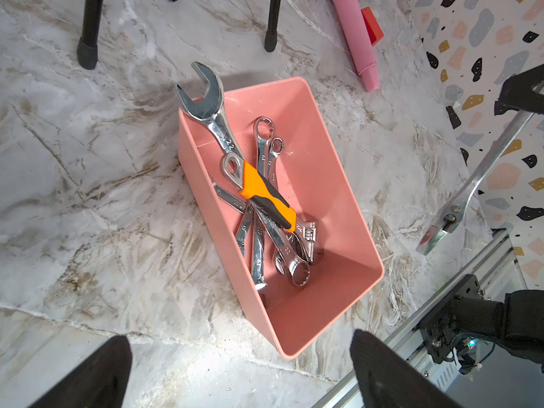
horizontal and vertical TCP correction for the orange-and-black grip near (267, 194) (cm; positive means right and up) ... (+2.4, +0.4)
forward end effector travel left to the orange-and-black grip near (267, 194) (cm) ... 14.2
